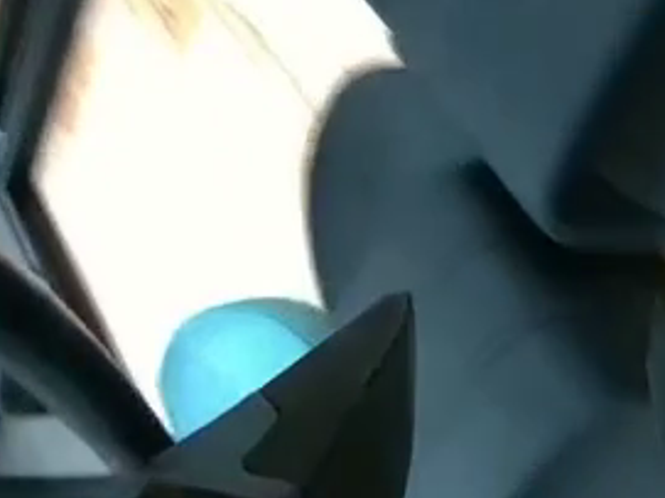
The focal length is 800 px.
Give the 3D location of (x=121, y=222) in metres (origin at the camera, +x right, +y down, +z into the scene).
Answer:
(-0.122, -0.017, 0.499)

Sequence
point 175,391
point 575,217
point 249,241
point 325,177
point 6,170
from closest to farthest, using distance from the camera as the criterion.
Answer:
point 575,217, point 325,177, point 175,391, point 249,241, point 6,170

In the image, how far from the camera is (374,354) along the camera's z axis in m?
0.084

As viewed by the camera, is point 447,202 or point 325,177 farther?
point 325,177

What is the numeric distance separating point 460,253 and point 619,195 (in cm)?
3.6

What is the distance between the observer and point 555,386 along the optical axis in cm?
14.3

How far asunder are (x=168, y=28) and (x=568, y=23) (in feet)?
1.046

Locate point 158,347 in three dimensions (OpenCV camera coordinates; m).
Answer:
(-0.097, 0.055, 0.483)

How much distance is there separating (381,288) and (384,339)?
0.327ft

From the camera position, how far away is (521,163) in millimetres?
161

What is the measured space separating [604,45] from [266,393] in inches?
3.99

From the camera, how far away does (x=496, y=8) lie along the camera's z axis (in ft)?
0.534

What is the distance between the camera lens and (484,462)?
154 mm

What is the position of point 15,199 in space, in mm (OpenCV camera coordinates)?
(-215, -36, 590)

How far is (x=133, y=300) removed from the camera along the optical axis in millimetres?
500

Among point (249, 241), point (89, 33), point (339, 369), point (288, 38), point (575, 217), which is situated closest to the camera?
point (339, 369)

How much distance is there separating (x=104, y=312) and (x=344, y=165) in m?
0.352

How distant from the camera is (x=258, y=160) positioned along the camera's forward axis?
38.3cm

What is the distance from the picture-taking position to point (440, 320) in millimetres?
168

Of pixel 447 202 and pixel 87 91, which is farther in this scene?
pixel 87 91

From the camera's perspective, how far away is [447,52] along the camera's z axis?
0.176 m

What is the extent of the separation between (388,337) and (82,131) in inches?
18.59
